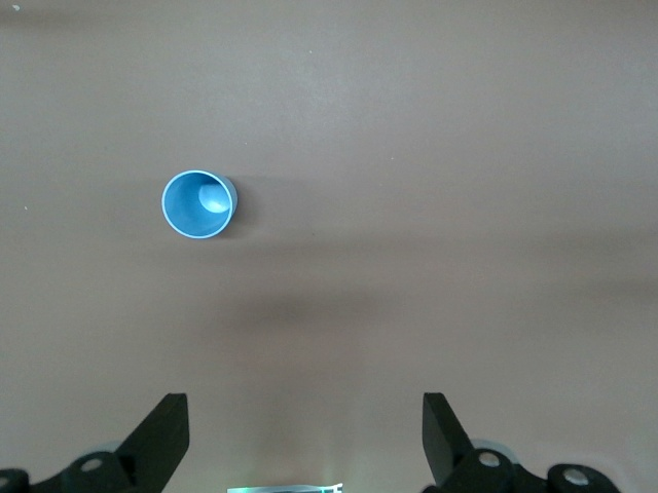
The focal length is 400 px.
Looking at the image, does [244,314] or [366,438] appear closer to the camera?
[244,314]

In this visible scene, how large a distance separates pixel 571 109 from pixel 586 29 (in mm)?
101

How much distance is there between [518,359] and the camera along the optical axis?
65.1cm

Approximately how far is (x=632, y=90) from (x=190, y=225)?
24.77 inches

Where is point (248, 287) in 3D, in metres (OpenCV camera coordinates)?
(-0.124, 0.053, 0.589)

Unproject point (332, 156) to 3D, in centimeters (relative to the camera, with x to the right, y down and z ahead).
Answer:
(0.1, -13.0, 54.9)

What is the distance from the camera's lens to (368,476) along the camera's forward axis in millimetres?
688

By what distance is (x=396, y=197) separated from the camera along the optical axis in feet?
1.870

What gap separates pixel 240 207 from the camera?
55.9 centimetres

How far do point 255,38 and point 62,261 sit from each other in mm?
407

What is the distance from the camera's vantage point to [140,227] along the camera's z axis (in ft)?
1.824

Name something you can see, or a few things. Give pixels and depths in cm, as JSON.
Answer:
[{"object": "blue cup", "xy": [197, 203], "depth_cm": 54.0}]

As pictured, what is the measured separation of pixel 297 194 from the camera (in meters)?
0.559

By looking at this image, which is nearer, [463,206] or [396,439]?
[463,206]

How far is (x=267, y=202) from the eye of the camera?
0.560 m

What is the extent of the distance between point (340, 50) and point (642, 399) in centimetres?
75.8

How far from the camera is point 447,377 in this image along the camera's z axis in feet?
2.130

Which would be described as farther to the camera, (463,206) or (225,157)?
(463,206)
